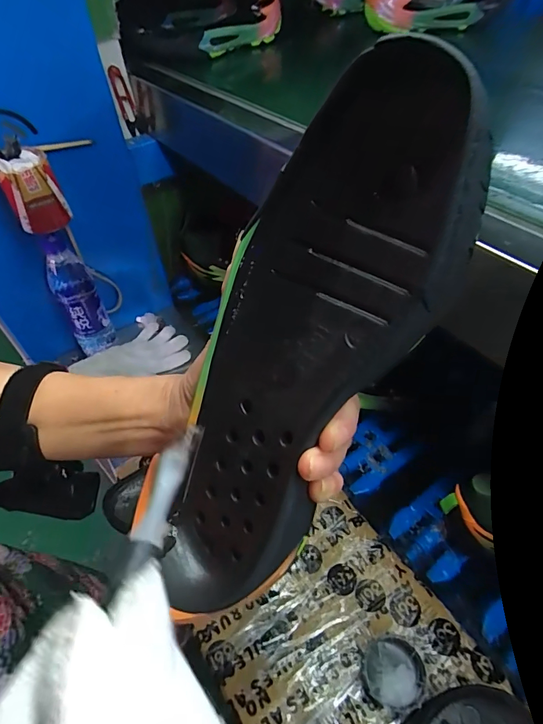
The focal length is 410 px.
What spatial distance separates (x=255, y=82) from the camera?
0.693 m

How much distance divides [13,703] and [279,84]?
0.825 m

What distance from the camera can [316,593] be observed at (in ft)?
1.554

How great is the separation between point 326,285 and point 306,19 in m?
0.863

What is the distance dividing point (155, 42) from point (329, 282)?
62.0 cm

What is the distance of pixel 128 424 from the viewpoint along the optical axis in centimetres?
26.6

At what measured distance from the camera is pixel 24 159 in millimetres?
501

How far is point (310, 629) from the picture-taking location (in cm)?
44.9

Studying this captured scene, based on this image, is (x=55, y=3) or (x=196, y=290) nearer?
(x=55, y=3)

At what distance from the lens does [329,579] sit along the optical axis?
0.484 meters

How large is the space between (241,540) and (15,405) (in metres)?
0.172

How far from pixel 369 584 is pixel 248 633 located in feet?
0.484

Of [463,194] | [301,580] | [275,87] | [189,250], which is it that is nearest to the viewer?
[463,194]

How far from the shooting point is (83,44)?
1.777 feet

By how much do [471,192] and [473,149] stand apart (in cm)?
1.5

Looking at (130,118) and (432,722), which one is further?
(130,118)

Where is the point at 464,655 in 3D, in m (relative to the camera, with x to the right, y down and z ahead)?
(0.204, 0.309, 0.430)

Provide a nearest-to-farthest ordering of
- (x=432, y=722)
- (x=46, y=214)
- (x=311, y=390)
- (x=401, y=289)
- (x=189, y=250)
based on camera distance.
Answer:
(x=401, y=289) < (x=311, y=390) < (x=432, y=722) < (x=46, y=214) < (x=189, y=250)

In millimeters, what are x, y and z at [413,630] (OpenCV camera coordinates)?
(154, 293, 444)

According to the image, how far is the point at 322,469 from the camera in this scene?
18.6cm

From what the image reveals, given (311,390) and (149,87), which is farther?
(149,87)

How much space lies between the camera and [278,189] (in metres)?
0.203

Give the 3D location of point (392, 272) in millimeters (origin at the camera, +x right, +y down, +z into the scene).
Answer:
(53, -39, 179)
